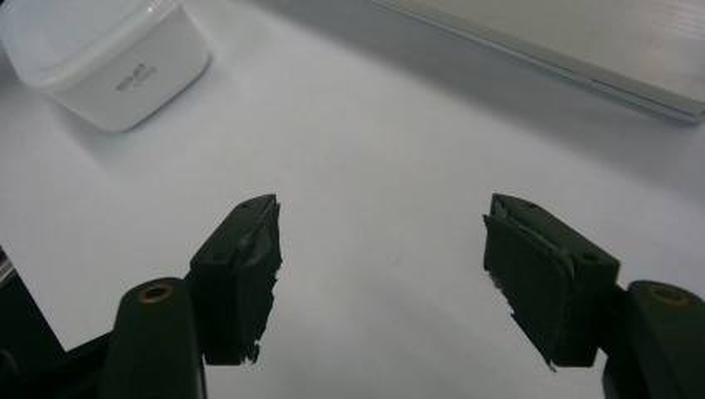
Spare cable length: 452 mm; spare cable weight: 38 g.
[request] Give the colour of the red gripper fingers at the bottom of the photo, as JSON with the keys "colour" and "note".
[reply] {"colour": "black", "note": "The gripper fingers are not red; they look black."}
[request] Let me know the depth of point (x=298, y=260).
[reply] ~20.5cm
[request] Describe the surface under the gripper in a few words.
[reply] A plain white, smooth surface
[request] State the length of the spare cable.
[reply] The spare cable is 452 mm long.
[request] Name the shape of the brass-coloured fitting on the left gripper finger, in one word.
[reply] Round
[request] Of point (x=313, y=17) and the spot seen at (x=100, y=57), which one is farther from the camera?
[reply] Point (x=313, y=17)
